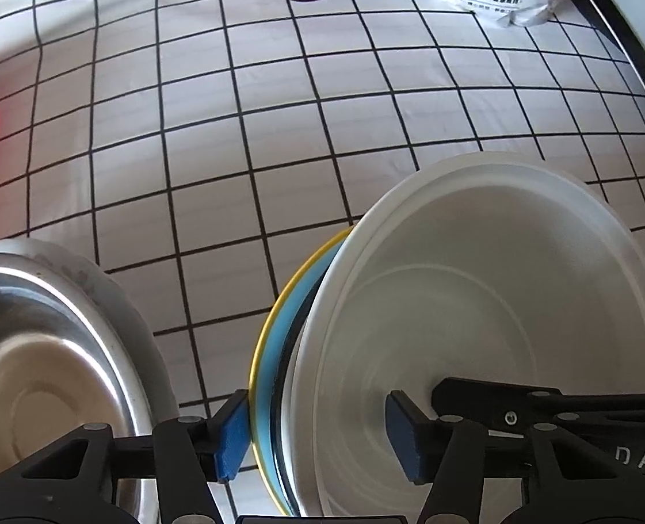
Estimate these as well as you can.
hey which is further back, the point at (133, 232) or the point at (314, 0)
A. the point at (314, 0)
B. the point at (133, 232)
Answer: A
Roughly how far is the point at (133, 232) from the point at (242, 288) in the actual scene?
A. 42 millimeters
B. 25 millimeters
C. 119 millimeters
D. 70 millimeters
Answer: D
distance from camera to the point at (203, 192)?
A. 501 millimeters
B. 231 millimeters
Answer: B
